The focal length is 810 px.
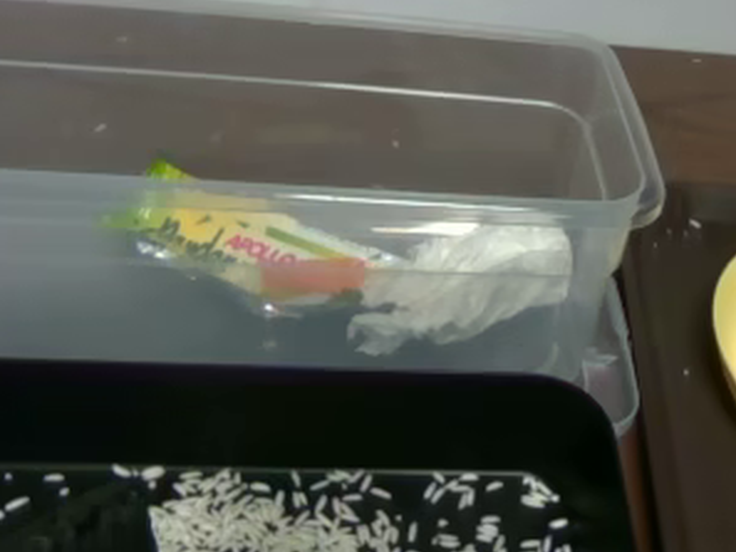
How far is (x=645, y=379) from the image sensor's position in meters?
0.319

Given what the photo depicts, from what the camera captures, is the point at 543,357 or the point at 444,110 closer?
the point at 543,357

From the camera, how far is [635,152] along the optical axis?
263mm

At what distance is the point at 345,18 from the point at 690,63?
1.081 feet

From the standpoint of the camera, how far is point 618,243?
0.257 metres

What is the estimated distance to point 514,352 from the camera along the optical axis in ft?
0.977

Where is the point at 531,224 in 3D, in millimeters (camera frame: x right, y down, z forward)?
(52, -17, 252)

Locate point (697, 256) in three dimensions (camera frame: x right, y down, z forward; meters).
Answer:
(0.164, -0.009, 0.381)

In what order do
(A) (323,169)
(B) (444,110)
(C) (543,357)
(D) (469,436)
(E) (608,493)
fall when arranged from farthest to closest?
1. (A) (323,169)
2. (B) (444,110)
3. (C) (543,357)
4. (D) (469,436)
5. (E) (608,493)

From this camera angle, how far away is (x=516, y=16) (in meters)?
0.574

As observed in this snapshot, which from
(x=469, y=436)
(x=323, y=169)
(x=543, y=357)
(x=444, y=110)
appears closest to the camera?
(x=469, y=436)

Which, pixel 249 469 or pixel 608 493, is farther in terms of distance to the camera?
pixel 249 469

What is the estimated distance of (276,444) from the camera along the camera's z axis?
286 mm

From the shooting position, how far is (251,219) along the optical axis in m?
0.260

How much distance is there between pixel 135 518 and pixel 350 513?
180mm

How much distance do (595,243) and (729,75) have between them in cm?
37.2

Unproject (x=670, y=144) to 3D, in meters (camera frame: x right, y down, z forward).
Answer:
(0.185, -0.080, 0.467)

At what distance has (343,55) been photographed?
0.354 metres

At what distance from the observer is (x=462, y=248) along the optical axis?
26.3 centimetres

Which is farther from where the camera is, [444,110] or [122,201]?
[444,110]

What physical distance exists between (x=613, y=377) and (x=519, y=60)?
14.1 centimetres

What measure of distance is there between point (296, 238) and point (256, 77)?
0.127 metres

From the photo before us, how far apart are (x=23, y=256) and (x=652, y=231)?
0.907 feet
